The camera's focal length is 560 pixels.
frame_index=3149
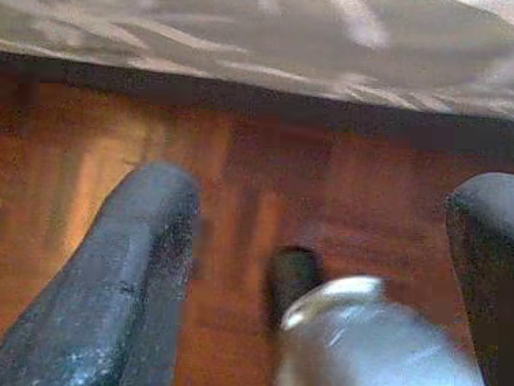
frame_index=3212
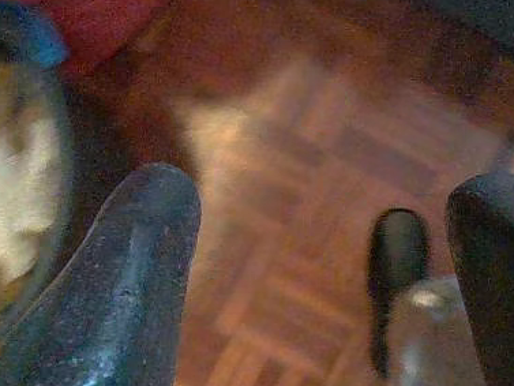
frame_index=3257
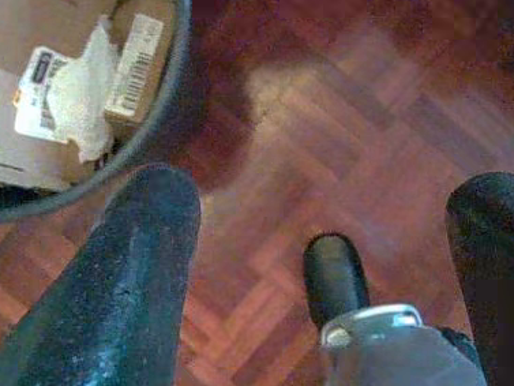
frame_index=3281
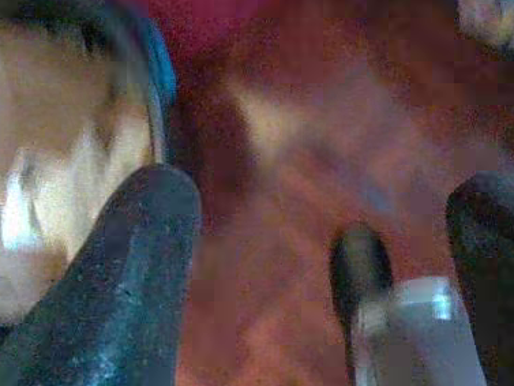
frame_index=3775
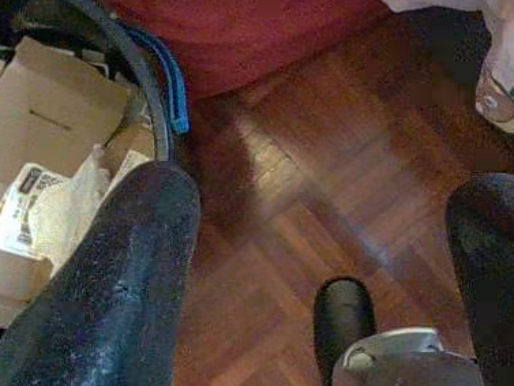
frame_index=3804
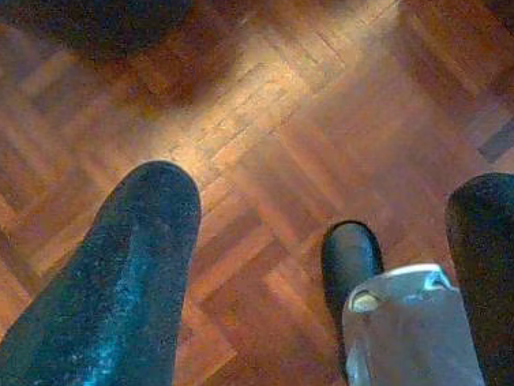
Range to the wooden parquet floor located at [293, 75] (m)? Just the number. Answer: 0.655
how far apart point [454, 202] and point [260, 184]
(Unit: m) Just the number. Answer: 0.557
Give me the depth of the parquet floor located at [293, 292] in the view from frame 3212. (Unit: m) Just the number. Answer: 0.641
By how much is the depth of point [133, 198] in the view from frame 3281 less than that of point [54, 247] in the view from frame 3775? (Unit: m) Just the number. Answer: 0.438
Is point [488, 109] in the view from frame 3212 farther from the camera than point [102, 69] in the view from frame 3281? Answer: Yes
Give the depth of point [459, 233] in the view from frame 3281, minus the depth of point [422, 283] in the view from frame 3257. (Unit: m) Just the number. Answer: -0.542
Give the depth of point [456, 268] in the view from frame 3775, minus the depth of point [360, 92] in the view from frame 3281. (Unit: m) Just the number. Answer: -0.524
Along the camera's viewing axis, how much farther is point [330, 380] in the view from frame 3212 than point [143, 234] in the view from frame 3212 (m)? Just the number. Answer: 0.566
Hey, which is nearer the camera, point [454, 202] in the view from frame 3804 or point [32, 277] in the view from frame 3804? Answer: point [454, 202] in the view from frame 3804
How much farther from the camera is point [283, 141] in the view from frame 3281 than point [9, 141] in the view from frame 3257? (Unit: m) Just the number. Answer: 0.141
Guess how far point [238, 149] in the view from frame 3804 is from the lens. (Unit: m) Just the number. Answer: 0.659
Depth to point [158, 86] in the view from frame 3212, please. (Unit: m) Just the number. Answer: 0.643
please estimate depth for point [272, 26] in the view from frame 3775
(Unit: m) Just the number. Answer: 0.511
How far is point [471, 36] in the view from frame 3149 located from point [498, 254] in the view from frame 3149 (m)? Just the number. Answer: 0.237
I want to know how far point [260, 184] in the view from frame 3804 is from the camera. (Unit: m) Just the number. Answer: 0.656
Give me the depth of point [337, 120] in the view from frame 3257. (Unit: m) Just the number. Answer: 0.650
